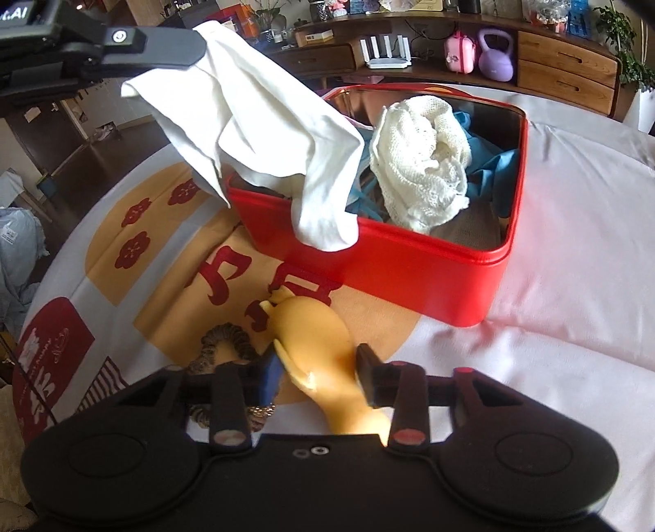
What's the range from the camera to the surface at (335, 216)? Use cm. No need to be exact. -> 13 centimetres
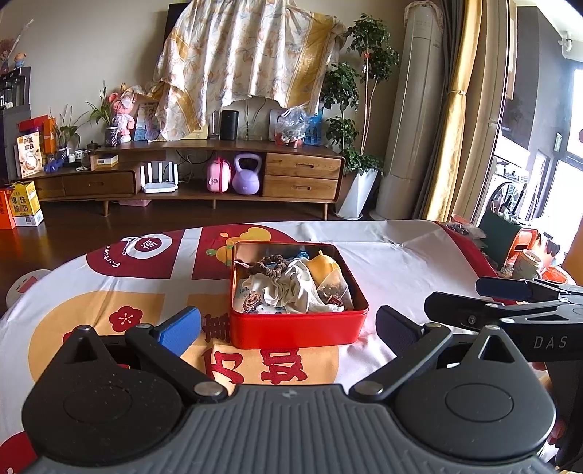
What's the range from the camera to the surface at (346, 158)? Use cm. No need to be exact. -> 178 centimetres
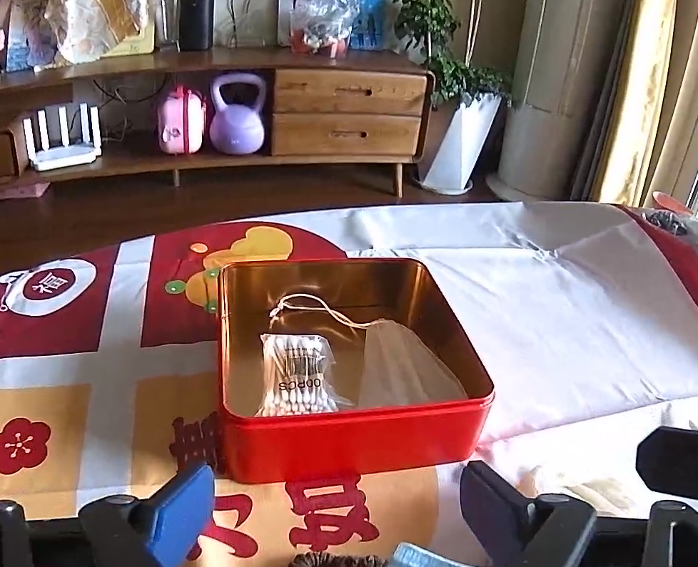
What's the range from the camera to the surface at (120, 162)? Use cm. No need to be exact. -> 164 centimetres
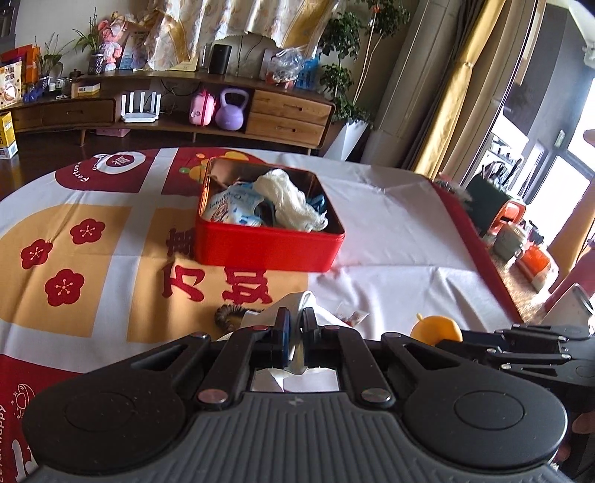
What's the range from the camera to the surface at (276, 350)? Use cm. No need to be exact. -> 9 centimetres
